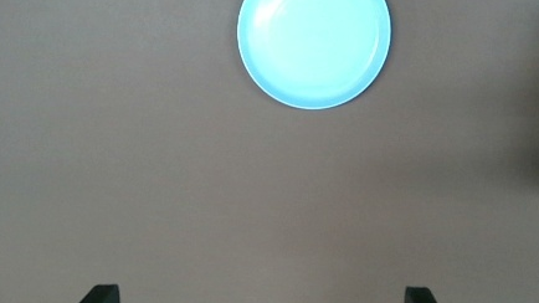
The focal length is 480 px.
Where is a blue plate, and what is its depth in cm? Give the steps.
Position in the image: (314, 18)
Edges: (237, 31), (389, 31)
Size in pixels = 389 - 237 = 152 px
Real size: about 18.4 cm
Depth = focal length * real size / size in pixels = 480 * 18.4 / 152 = 58.1 cm
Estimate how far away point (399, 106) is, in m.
0.609
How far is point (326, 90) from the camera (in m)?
0.608
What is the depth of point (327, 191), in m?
0.638
